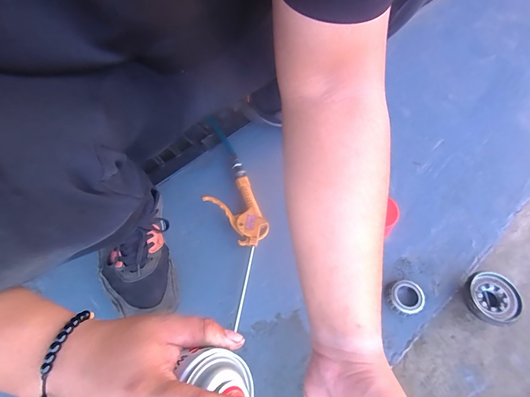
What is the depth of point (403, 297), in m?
0.479
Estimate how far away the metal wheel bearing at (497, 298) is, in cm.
47.3
